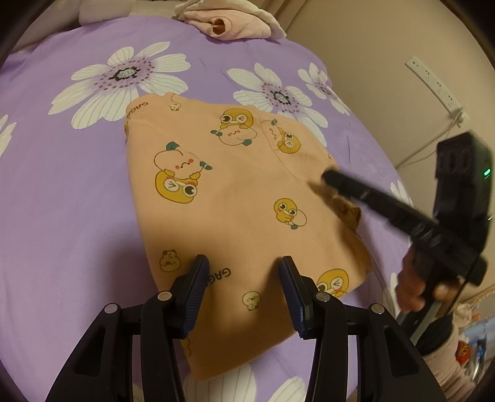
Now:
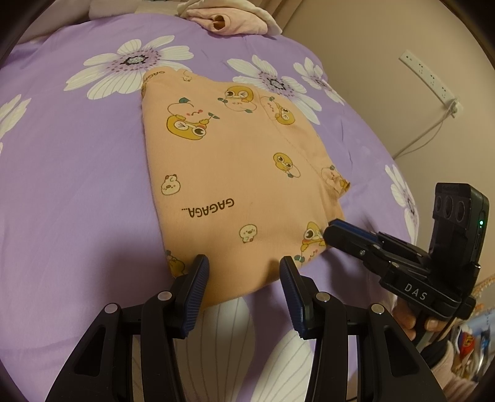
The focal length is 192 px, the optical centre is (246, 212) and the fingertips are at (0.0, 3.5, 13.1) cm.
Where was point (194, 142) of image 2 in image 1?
[185, 206]
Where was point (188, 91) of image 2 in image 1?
[177, 126]
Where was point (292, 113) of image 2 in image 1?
[297, 138]
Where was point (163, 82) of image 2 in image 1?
[147, 117]
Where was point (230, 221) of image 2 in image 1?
[230, 290]
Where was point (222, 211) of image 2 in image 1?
[219, 281]
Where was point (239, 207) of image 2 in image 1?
[237, 275]
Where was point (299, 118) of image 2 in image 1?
[305, 140]
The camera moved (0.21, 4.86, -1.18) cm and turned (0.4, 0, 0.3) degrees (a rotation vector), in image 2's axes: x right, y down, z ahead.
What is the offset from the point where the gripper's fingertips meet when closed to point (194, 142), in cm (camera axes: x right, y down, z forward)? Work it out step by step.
Same point in image 1: (185, 206)
Lens distortion: too large to triangulate
Depth by eye ≈ 13.2 cm
Right of the camera ≈ -3.8 cm
Down from the camera ≈ -5.2 cm
Offset = (right, down, depth) − fingertips = (-3.8, -5.2, 13.2) − (0.0, 3.5, 13.1) = (-3.8, -8.7, 0.1) cm
Between the fingers? no
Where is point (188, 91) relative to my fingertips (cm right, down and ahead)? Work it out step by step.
Same point in image 1: (177, 126)
Lens distortion: too large to triangulate
Depth by eye ≈ 15.5 cm
Right of the camera ≈ -5.7 cm
Down from the camera ≈ -11.9 cm
Offset = (right, down, depth) − fingertips = (-5.7, -11.9, 15.5) − (0.0, 3.5, 13.1) = (-5.7, -15.4, 2.4) cm
Between the fingers? no
